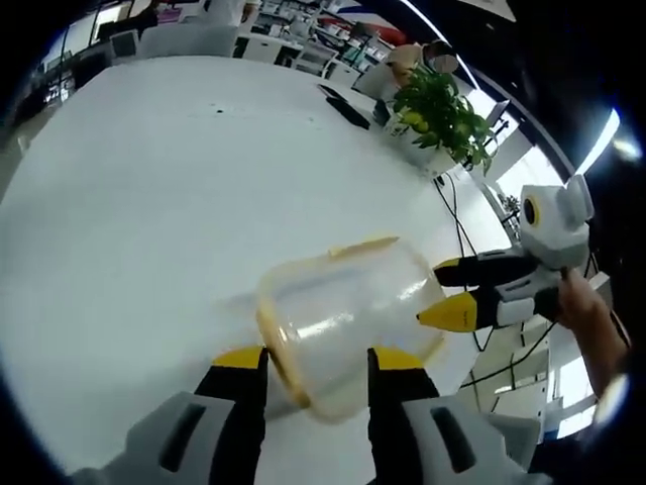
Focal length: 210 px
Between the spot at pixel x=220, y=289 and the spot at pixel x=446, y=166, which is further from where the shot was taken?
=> The spot at pixel x=446, y=166
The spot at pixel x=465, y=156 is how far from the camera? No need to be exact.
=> 0.51 metres
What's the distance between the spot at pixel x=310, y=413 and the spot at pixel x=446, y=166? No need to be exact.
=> 0.67 metres
